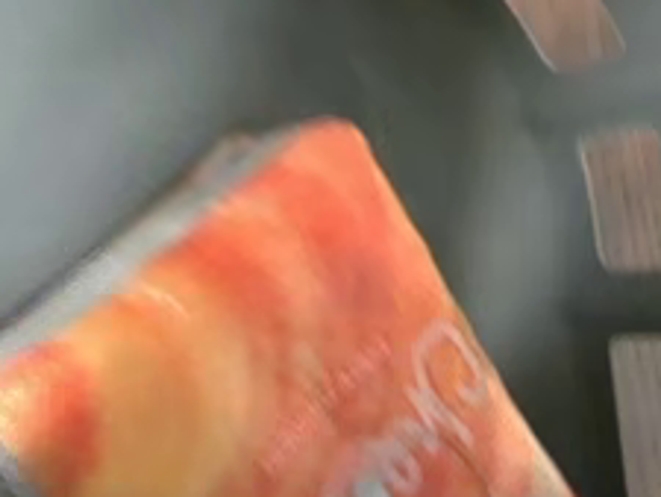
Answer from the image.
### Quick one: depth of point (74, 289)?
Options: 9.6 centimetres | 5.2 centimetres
9.6 centimetres

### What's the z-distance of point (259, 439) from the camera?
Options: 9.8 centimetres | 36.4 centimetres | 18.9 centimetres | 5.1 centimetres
9.8 centimetres

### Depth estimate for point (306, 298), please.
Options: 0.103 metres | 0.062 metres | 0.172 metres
0.103 metres

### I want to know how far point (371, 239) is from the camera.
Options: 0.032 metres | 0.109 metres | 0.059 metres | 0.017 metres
0.109 metres

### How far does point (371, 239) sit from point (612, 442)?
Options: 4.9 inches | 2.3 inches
2.3 inches

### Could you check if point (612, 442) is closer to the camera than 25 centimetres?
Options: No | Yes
Yes

